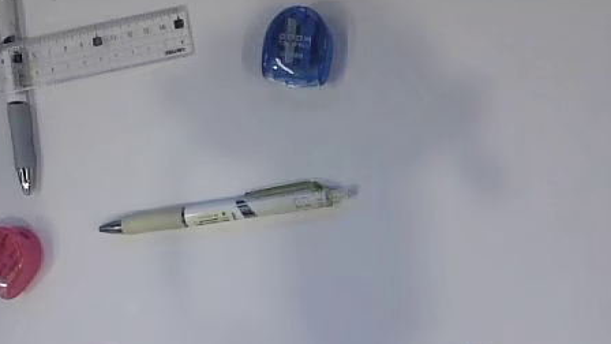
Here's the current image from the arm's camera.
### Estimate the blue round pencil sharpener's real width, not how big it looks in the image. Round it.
roughly 4cm

